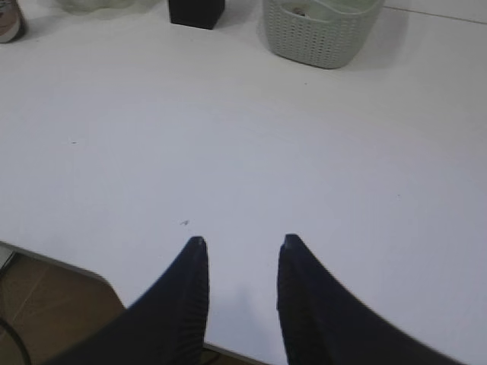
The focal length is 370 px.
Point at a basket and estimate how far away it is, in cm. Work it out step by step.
Location: (322, 33)
Edges: (266, 34), (367, 34)
Size in pixels = 367 − 266 = 101 px
Real size ≈ 13.5 cm
Depth = focal length × real size / size in pixels = 370 × 13.5 / 101 = 49.5 cm
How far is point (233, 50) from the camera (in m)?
0.558
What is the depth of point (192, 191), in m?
0.397
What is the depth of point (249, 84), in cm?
50.8
